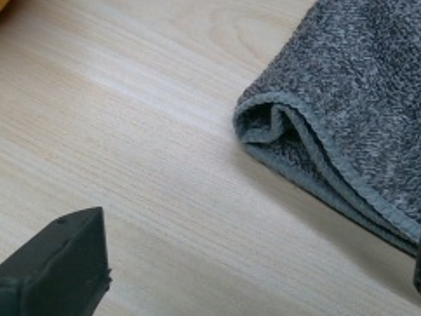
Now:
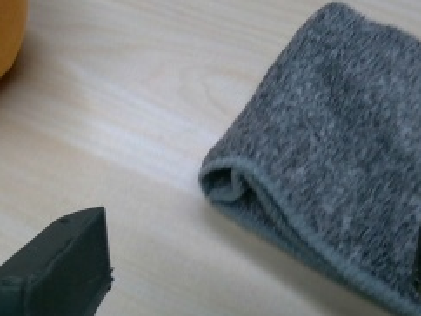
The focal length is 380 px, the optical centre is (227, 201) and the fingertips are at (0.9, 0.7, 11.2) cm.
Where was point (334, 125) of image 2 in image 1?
[377, 71]
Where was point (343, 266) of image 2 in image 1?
[388, 211]
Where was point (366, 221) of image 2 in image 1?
[412, 168]
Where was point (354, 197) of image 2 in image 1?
[398, 143]
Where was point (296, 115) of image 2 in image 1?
[338, 57]
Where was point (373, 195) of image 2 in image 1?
[420, 142]
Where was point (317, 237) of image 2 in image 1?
[361, 180]
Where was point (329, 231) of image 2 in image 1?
[374, 176]
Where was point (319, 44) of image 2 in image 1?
out of view
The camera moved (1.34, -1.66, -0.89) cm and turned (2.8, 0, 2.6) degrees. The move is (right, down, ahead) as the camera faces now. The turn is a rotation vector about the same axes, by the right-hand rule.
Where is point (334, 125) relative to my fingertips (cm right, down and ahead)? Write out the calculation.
Same point in image 1: (377, 71)
Lens distortion: small
Corrected for the turn = (377, 71) rotated by (-2.8, 0, -2.6) degrees = (369, 85)
Disparity in y = 85 - 125 = -40 px
Pixels from centre = 85 - 201 = -116 px
Depth = (focal length · move down - pixels from centre · move ahead) / disparity = (380 · (-1.66) - (-116) · (-0.89)) / (-40) = (-630.8 - 103.24) / (-40) = -734.04 / (-40) = 18.4 cm
Right of the camera = (x - centre x) · depth / focal length = (334 - 227) · 18.4 / 380 = 5.2 cm
Down from the camera = (y - centre y) · depth / focal length = (125 - 201) · 18.4 / 380 = -3.7 cm
Offset = (right, down, depth) - fingertips = (5.2, -3.7, 18.4) - (0.9, 0.7, 11.2) = (4.3, -4.4, 7.2) cm
Is that point where the fingertips would close? no
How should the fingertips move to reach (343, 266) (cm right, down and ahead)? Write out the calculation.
Same point in image 1: (388, 211)
Lens distortion: small
Corrected for the turn = (388, 211) rotated by (-2.8, 0, -2.6) degrees = (389, 222)
Disparity in x = 389 - 343 = 46 px
Pixels from centre = 389 - 227 = 162 px
Depth = (focal length · move right - pixels from centre · move ahead) / disparity = (380 · 1.34 - 162 · (-0.89)) / 46 = (509.2 - (-144.18)) / 46 = 653.38 / 46 = 14.2 cm
Right of the camera = (x - centre x) · depth / focal length = (343 - 227) · 14.2 / 380 = 4.3 cm
Down from the camera = (y - centre y) · depth / focal length = (266 - 201) · 14.2 / 380 = 2.4 cm
Offset = (right, down, depth) - fingertips = (4.3, 2.4, 14.2) - (0.9, 0.7, 11.2) = (3.4, 1.7, 3.0) cm
Is that point where the fingertips would close? no
